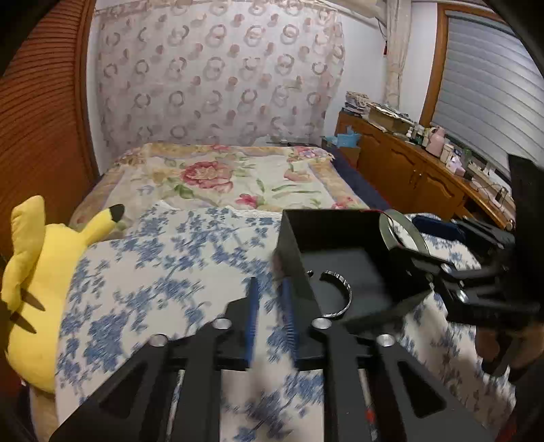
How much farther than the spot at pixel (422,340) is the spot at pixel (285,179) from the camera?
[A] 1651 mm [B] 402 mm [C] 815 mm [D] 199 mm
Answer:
[C] 815 mm
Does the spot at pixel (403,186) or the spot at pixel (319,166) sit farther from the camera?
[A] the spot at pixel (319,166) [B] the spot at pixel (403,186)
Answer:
[B] the spot at pixel (403,186)
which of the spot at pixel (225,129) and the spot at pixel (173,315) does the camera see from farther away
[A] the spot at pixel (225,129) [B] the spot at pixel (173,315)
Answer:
[A] the spot at pixel (225,129)
